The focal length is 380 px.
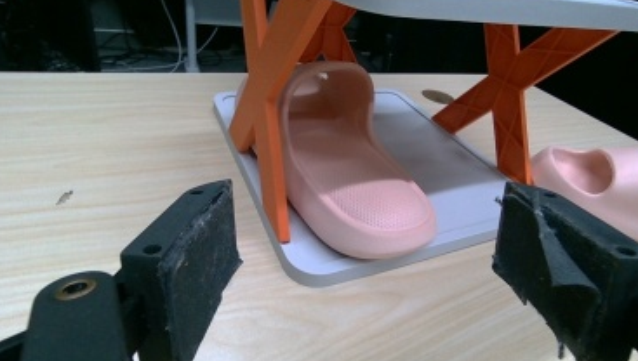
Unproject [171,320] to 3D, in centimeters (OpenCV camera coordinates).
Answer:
(-2.7, 2.6, 7.1)

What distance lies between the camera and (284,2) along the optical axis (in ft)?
0.630

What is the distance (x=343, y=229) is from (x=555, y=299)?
159 mm

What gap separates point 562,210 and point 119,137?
1.118 ft

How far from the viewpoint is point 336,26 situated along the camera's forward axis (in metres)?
0.415

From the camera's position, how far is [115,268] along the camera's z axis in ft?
0.732

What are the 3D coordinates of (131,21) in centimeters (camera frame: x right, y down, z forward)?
(-99.1, -84.2, 204.4)

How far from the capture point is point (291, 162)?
0.871 feet

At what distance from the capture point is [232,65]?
6.976 ft

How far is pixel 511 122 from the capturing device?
0.343 metres

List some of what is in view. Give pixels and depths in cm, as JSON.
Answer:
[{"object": "rack", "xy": [449, 183], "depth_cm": 33.4}]

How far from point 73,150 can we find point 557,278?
13.47 inches

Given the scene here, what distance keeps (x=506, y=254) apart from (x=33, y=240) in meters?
0.259

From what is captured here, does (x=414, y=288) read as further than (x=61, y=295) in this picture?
Yes

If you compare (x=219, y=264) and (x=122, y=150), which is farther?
(x=122, y=150)

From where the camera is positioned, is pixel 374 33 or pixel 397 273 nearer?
pixel 397 273

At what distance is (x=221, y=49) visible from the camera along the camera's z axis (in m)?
2.211

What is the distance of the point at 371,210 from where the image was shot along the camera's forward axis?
9.37 inches
